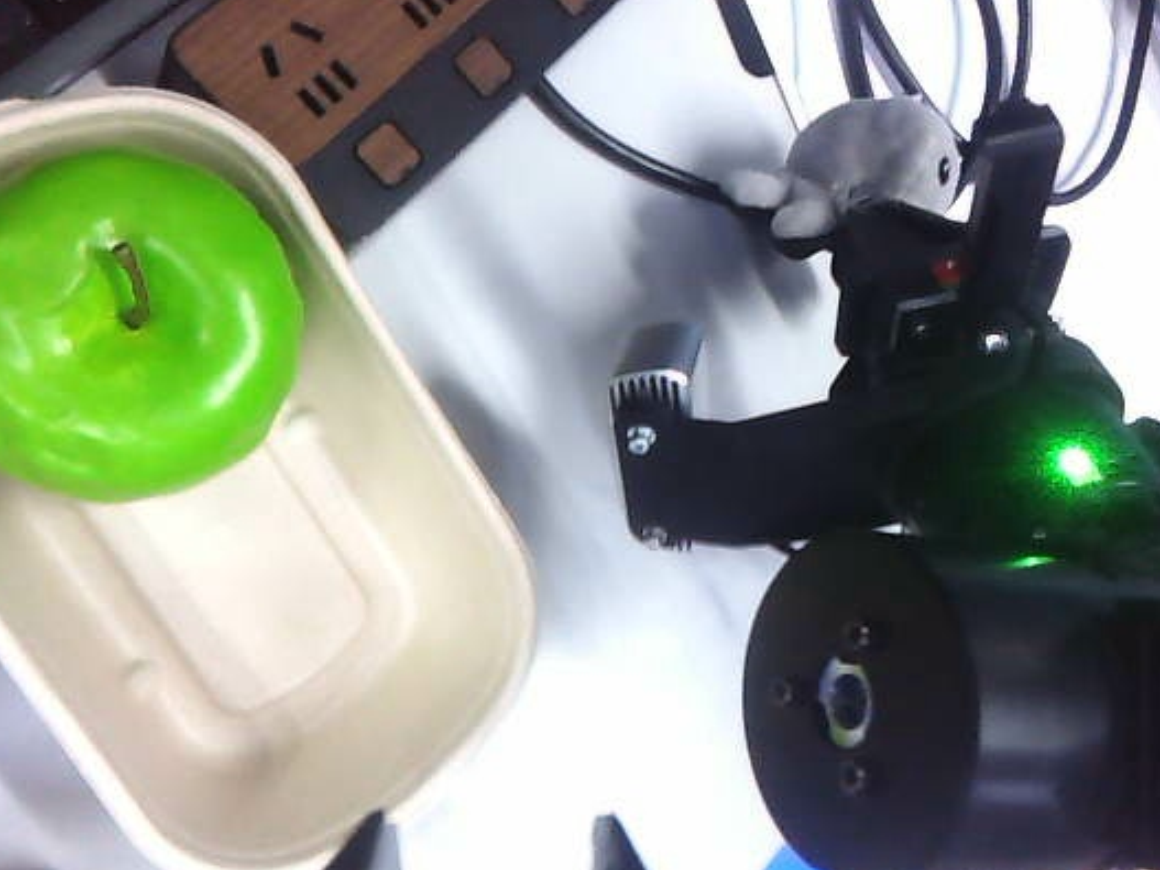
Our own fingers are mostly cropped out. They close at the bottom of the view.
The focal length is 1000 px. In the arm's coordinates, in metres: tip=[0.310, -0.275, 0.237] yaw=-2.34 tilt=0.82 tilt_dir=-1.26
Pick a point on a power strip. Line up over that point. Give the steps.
Power strip: pixel (417, 31)
Where the gripper would land: (210, 688)
Offset right in the image ≈ 0.032 m
Offset up in the image ≈ 0.185 m
Image right, in the arm's axes = (cos(yaw), sin(yaw)) = (cos(-2.34), sin(-2.34)) = (-0.696, -0.718)
Image up, in the arm's axes = (-sin(yaw), cos(yaw)) = (0.718, -0.696)
Move = offset right × image right + offset up × image up = 0.032 × (-0.696, -0.718) + 0.185 × (0.718, -0.696) = (0.111, -0.152) m
New position = tip + move = (0.310, -0.275) + (0.111, -0.152) = (0.421, -0.427) m
Distance to move = √(0.111² + (-0.152)²) = 0.188 m
Lined up already (within 0.02 m)? 0.188 ≥ 0.02, so no
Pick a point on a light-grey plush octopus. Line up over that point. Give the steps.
Light-grey plush octopus: pixel (872, 153)
Where the gripper would land: (210, 688)
Offset right in the image ≈ 0.177 m
Offset up in the image ≈ 0.173 m
Image right, in the arm's axes = (cos(yaw), sin(yaw)) = (cos(-2.34), sin(-2.34)) = (-0.696, -0.718)
Image up, in the arm's axes = (-sin(yaw), cos(yaw)) = (0.718, -0.696)
Move = offset right × image right + offset up × image up = 0.177 × (-0.696, -0.718) + 0.173 × (0.718, -0.696) = (0.001, -0.247) m
New position = tip + move = (0.310, -0.275) + (0.001, -0.247) = (0.311, -0.522) m
Distance to move = √(0.001² + (-0.247)²) = 0.247 m
Lined up already (within 0.02 m)? 0.247 ≥ 0.02, so no
